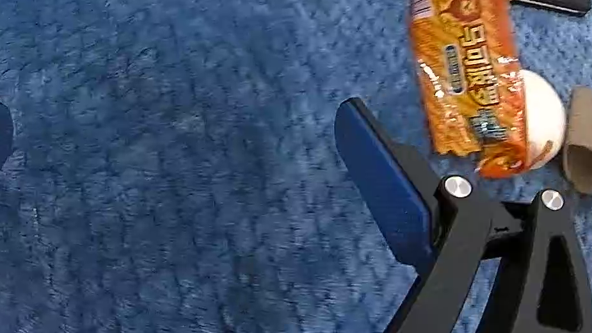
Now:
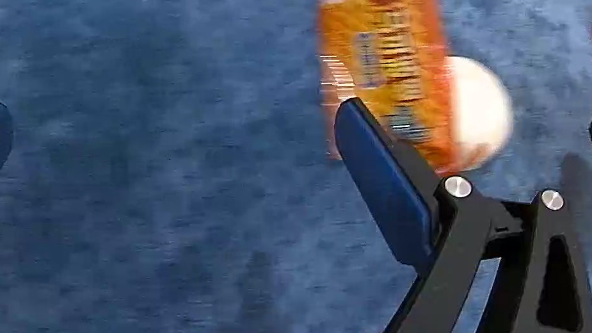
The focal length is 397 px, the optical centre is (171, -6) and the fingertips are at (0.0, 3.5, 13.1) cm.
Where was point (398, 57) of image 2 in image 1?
[479, 67]
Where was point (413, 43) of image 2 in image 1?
[491, 55]
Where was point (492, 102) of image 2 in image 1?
[554, 110]
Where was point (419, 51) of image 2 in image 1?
[496, 63]
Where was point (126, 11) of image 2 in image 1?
[243, 15]
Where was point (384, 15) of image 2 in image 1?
[467, 30]
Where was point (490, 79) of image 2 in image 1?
[551, 91]
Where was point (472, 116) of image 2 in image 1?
[537, 121]
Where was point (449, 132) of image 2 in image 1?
[522, 132]
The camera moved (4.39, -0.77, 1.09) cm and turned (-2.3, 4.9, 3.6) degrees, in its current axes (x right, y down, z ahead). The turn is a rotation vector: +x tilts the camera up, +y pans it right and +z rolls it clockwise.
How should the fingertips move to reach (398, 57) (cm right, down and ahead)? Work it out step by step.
Same point in image 1: (479, 67)
Lens distortion: too large to triangulate
Depth: about 17.2 cm
Right of the camera: about 11.3 cm
Down from the camera: about 3.1 cm
From the fingertips = (right, down, depth) - fingertips = (11.3, 3.1, 17.2) - (0.0, 3.5, 13.1) = (11.3, -0.4, 4.1) cm
Would closing now pinch that exact spot? no
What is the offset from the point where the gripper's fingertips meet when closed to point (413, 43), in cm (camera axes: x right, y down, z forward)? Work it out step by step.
Same point in image 1: (491, 55)
Lens distortion: too large to triangulate
Depth: about 17.2 cm
Right of the camera: about 12.2 cm
Down from the camera: about 2.5 cm
From the fingertips = (right, down, depth) - fingertips = (12.2, 2.5, 17.2) - (0.0, 3.5, 13.1) = (12.2, -1.0, 4.1) cm
Would closing now pinch that exact spot? no
